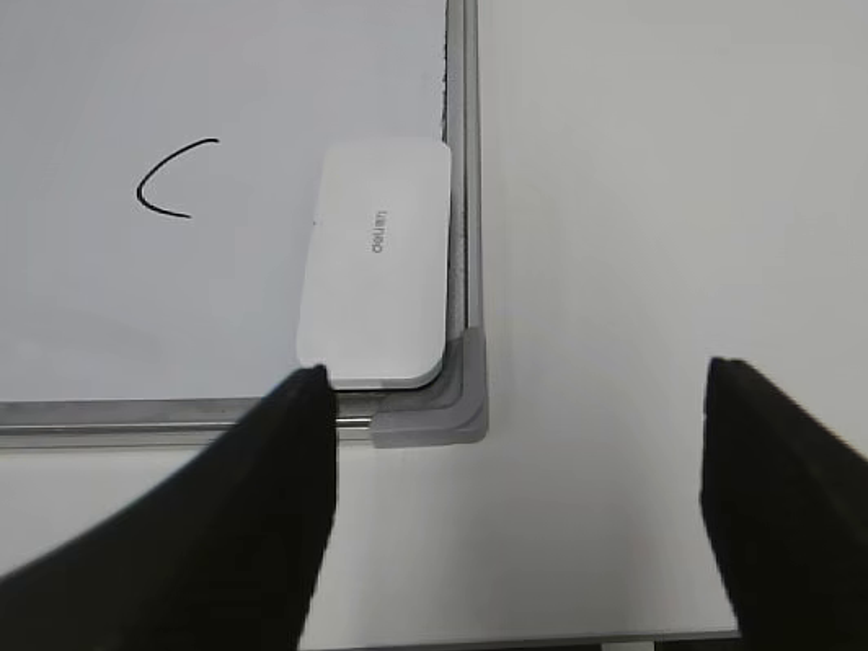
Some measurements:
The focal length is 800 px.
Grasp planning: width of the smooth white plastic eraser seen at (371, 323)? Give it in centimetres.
My estimate is 6.1 cm.
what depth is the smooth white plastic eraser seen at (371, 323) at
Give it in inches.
13.1 in.
